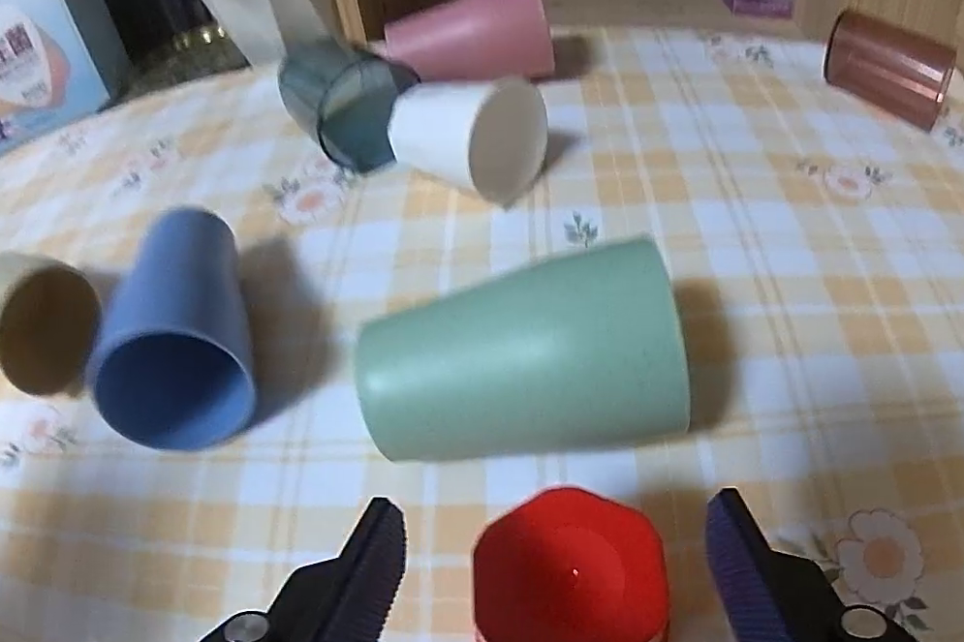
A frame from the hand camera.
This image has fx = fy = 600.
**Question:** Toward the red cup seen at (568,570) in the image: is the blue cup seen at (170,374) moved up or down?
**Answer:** Down

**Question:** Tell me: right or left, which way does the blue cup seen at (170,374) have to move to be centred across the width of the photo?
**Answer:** Right

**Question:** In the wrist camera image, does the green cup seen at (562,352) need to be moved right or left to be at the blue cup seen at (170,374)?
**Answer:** Left

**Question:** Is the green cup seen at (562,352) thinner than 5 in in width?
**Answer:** Yes

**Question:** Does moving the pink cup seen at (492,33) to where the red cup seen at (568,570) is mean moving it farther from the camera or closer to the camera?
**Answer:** Closer

